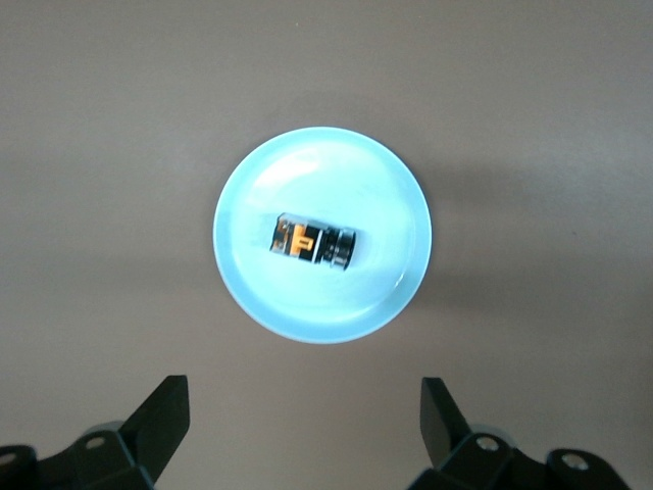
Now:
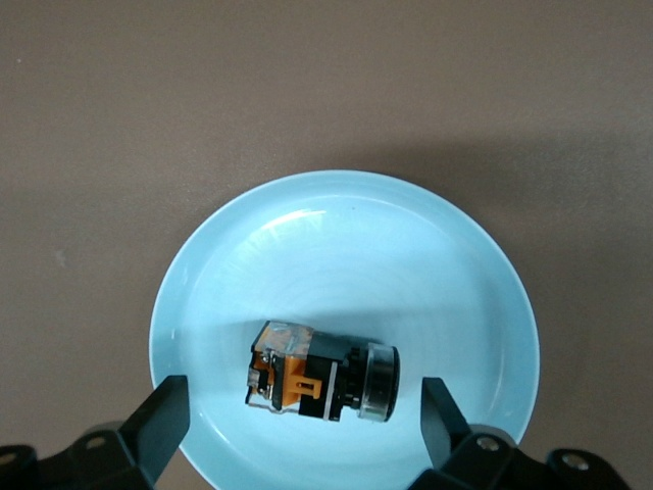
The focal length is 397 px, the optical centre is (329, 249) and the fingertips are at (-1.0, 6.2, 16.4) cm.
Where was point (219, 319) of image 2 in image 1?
[255, 208]
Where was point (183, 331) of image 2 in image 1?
[233, 214]
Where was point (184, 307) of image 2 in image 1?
[235, 200]
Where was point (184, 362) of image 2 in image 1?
[231, 232]
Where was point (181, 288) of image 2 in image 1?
[235, 189]
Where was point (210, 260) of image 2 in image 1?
[253, 174]
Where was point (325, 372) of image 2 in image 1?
[315, 235]
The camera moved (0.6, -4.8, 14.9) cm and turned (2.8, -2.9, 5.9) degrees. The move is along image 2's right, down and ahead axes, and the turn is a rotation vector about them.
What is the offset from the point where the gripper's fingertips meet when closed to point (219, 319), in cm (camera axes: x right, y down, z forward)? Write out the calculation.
Match in image 1: (255, 208)
Lens distortion: small
Without the rotation = (255, 208) rotated by (-2.8, 2.9, -5.9) degrees = (273, 234)
Shift in y = 234 - 319 = -85 px
Pixels from centre = 234 - 249 = -15 px
Depth = (focal length · move down - pixels from centre · move ahead) / shift = (397 · (-4.8) - (-15) · 14.9) / (-85) = (-1905.6 - (-223.5)) / (-85) = -1682.1 / (-85) = 19.8 cm
Right of the camera = (x - centre x) · depth / focal length = (219 - 329) · 19.8 / 397 = -5.5 cm
Down from the camera = (y - centre y) · depth / focal length = (319 - 249) · 19.8 / 397 = 3.5 cm
From the fingertips = (right, down, depth) - fingertips = (-5.5, 3.5, 19.8) - (-1.0, 6.2, 16.4) = (-4.5, -2.7, 3.4) cm
Is that point where the fingertips would close? no
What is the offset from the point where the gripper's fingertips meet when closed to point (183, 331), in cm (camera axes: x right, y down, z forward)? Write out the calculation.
Match in image 1: (233, 214)
Lens distortion: small
Without the rotation = (233, 214) rotated by (-2.8, 2.9, -5.9) degrees = (252, 243)
Shift in y = 243 - 331 = -88 px
Pixels from centre = 243 - 249 = -6 px
Depth = (focal length · move down - pixels from centre · move ahead) / shift = (397 · (-4.8) - (-6) · 14.9) / (-88) = (-1905.6 - (-89.4)) / (-88) = -1816.2 / (-88) = 20.6 cm
Right of the camera = (x - centre x) · depth / focal length = (183 - 329) · 20.6 / 397 = -7.6 cm
Down from the camera = (y - centre y) · depth / focal length = (331 - 249) · 20.6 / 397 = 4.3 cm
From the fingertips = (right, down, depth) - fingertips = (-7.6, 4.3, 20.6) - (-1.0, 6.2, 16.4) = (-6.6, -1.9, 4.2) cm
Is that point where the fingertips would close? no
